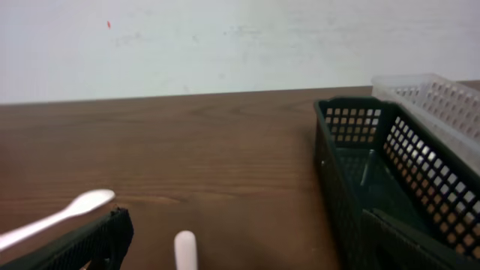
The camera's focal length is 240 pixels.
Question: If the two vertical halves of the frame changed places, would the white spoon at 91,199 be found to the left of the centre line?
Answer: no

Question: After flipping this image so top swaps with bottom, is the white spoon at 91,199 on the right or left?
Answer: left

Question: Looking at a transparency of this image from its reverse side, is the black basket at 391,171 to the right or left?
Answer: left

